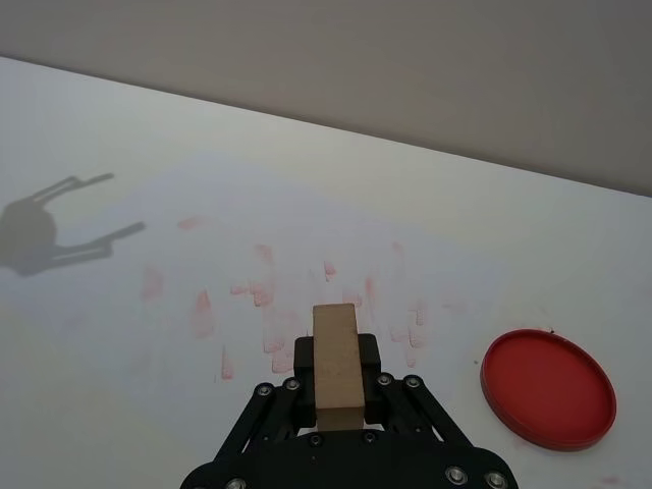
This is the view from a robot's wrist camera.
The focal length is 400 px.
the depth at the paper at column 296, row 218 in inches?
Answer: 12.7 inches
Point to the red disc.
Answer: column 549, row 387
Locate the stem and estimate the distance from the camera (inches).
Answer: No stem in view, so I can't say.
